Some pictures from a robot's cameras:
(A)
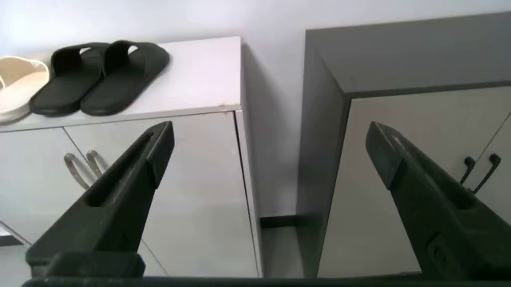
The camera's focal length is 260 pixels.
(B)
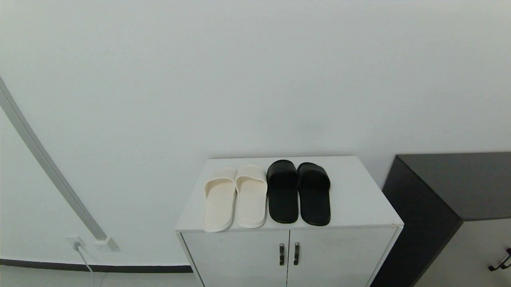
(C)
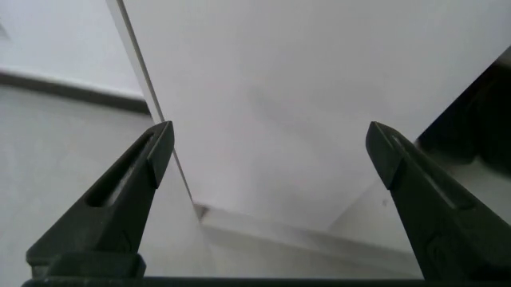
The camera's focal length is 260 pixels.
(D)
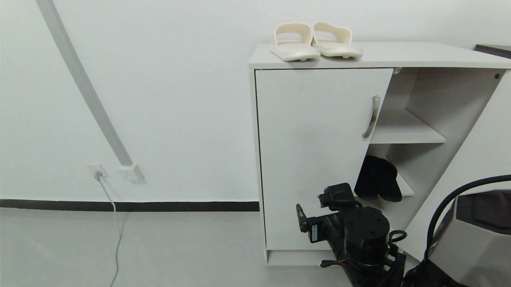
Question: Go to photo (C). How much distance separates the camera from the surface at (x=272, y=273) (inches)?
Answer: 19.4

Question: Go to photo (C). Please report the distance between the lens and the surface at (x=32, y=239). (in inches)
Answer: 20.5

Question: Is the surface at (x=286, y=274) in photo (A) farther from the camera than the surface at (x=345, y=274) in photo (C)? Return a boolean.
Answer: True

